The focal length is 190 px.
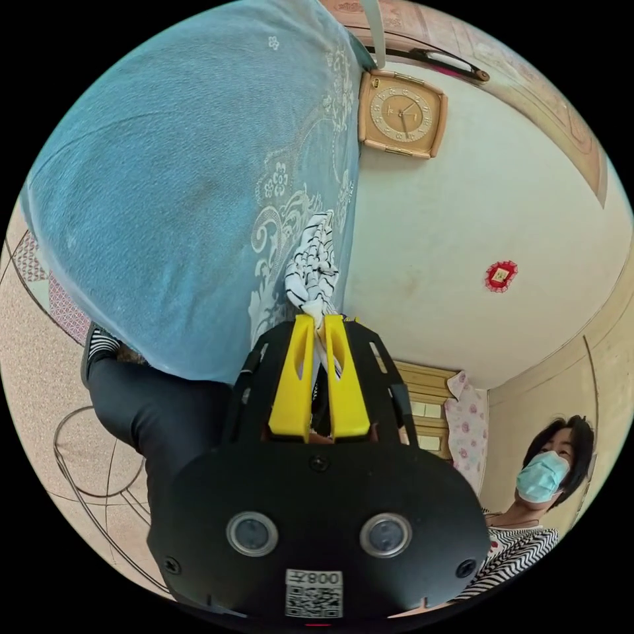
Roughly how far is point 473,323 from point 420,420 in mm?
1286

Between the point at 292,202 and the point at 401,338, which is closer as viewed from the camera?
the point at 292,202

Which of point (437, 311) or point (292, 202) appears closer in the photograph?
point (292, 202)

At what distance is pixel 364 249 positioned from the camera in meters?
1.21

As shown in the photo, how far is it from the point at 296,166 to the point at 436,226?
108.6cm

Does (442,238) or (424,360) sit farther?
(424,360)

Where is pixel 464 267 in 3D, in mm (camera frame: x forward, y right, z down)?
(1050, 1034, -392)

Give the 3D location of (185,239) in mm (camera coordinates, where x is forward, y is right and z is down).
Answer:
(96, -89, -55)

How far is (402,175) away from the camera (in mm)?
745

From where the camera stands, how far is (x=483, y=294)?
1.15 metres

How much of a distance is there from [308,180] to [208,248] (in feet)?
0.81

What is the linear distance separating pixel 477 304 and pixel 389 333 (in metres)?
0.95

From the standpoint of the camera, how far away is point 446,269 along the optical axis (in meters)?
1.12

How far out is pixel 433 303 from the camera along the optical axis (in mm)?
1408

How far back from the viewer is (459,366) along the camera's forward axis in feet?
6.82

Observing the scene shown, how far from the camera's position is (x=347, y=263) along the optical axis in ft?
3.94

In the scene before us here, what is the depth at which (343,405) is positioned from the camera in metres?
0.07

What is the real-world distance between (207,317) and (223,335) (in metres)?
0.03

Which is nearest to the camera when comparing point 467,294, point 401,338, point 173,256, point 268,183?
point 173,256

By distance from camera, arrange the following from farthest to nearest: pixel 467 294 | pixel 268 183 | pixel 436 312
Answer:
1. pixel 436 312
2. pixel 467 294
3. pixel 268 183

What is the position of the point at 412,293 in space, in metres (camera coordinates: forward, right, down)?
(1.398, 0.757, -0.240)

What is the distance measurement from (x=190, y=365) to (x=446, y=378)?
9.057 ft

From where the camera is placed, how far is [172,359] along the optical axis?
0.427 ft
